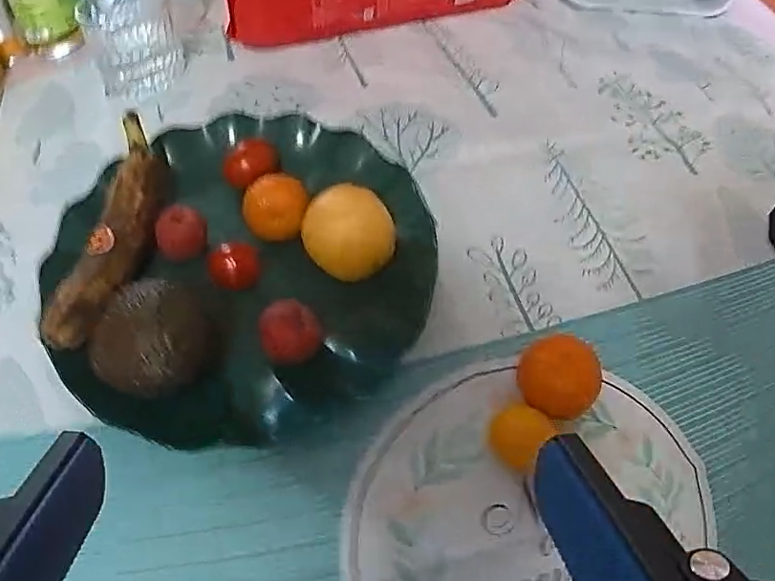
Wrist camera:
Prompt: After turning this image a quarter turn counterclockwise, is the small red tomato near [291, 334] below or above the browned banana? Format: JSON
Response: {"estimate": "above"}

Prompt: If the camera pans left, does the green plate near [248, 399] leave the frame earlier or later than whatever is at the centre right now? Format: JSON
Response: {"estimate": "later"}

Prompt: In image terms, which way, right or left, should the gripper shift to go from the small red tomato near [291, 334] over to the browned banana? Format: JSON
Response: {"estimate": "left"}

